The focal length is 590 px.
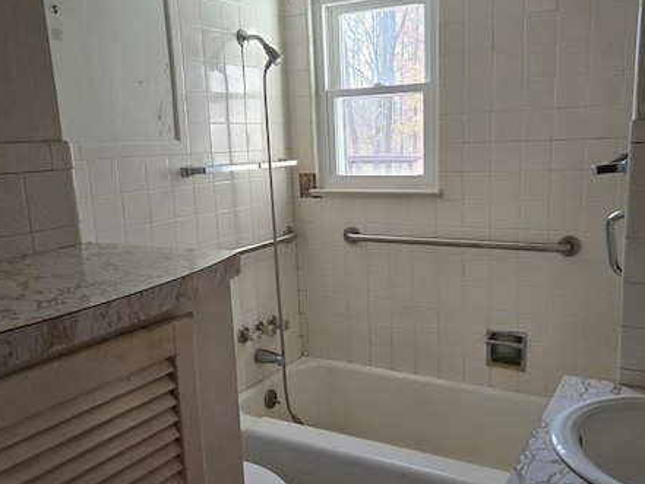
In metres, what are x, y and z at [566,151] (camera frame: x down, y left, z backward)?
(-0.36, -0.96, -2.28)

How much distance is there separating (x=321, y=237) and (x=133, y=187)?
1.03 m

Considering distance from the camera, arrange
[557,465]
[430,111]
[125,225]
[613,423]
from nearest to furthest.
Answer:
1. [557,465]
2. [613,423]
3. [125,225]
4. [430,111]

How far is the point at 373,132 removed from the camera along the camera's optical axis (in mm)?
2776

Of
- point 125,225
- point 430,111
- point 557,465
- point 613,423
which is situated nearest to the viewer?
point 557,465

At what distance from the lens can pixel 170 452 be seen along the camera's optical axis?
0.88 m

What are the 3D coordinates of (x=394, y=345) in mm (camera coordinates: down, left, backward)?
(501, -347, -2803)

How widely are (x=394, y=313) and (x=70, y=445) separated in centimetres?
214

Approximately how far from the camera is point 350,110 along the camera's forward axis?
9.22 feet

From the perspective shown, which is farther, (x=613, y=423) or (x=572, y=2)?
(x=572, y=2)

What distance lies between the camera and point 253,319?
269cm

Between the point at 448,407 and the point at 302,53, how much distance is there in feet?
5.82

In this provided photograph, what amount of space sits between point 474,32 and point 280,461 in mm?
1832

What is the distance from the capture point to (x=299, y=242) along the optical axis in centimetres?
297

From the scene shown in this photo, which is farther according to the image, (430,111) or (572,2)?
(430,111)

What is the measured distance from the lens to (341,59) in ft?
9.17

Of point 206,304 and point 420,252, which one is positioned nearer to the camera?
point 206,304

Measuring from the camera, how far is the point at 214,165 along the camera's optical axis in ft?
7.87

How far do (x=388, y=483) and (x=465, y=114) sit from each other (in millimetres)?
1492

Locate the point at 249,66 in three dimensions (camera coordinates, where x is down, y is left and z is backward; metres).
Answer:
(-0.76, 0.32, -2.62)

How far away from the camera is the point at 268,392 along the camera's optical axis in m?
2.70

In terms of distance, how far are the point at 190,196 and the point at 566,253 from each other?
1.52 metres

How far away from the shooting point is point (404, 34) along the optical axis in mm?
2623
